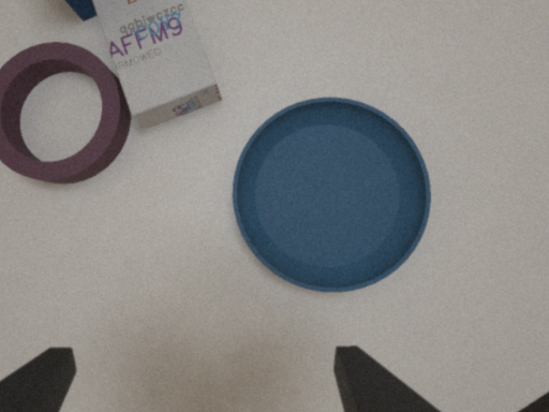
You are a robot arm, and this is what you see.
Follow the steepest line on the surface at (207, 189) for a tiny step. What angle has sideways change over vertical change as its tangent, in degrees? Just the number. 90
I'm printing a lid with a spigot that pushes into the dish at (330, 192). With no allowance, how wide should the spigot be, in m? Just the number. 0.13
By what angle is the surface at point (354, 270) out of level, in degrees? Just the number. 40
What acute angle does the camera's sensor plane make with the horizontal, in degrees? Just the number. 4
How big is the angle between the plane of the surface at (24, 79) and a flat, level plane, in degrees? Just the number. 90
